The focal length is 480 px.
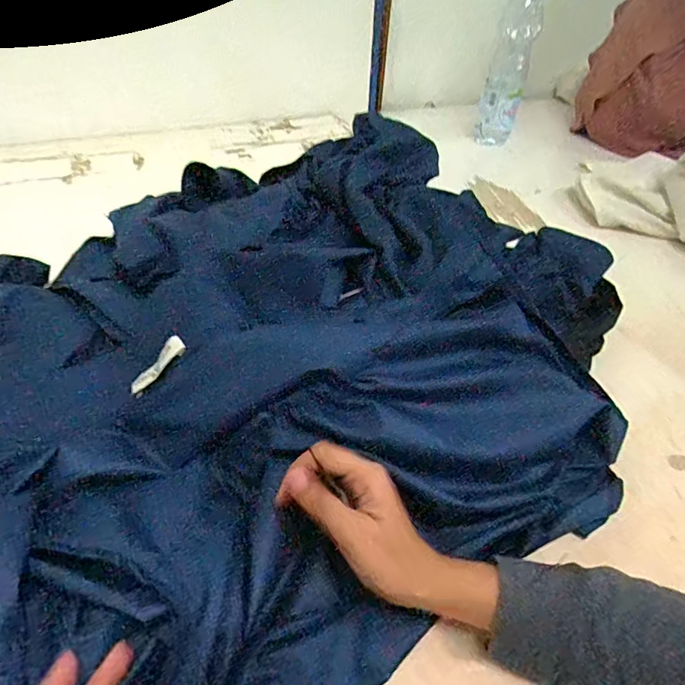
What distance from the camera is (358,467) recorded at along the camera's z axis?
33.8 centimetres

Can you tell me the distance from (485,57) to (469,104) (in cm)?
11.3

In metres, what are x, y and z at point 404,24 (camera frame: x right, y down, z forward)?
(0.163, -0.836, 1.229)

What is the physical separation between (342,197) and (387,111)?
3.209ft

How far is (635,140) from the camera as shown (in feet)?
3.458

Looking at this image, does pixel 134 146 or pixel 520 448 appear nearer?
pixel 520 448

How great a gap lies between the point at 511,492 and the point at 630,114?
1050mm

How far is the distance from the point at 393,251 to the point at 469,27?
887mm

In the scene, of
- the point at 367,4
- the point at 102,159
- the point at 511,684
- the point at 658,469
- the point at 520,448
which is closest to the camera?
the point at 511,684

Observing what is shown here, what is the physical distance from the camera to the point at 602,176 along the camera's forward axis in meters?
0.985

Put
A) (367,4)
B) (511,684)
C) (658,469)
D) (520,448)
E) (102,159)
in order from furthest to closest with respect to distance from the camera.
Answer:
(367,4)
(102,159)
(658,469)
(520,448)
(511,684)

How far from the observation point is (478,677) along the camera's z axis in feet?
1.086

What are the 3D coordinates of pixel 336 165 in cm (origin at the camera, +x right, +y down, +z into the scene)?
(-0.8, -24.2, 64.7)

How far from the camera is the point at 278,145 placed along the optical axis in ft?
3.297

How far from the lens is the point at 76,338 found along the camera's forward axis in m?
0.463

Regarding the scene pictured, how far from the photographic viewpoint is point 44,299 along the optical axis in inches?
20.06

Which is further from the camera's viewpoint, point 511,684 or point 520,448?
point 520,448

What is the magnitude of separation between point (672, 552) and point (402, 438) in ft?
0.809

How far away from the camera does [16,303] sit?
50.6 centimetres

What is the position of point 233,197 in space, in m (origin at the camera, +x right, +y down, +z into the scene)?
(-0.140, -0.187, 0.616)

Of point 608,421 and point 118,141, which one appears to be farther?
point 118,141

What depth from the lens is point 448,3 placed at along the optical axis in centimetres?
109.9

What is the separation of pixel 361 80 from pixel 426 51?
204 mm
